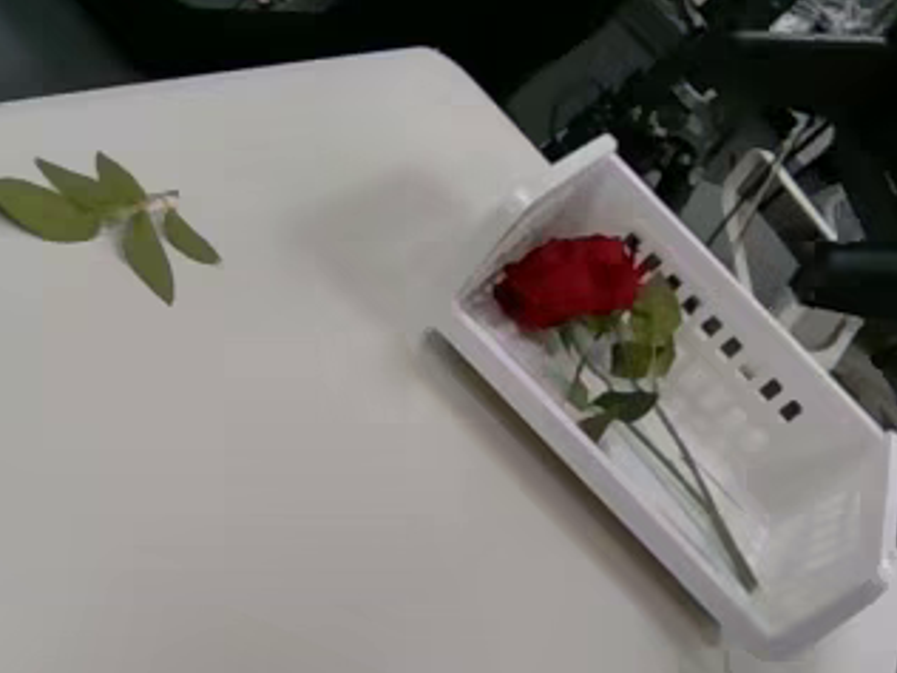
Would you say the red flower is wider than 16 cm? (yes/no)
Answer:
no
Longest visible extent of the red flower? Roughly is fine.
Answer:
It measures roughly 12 cm.
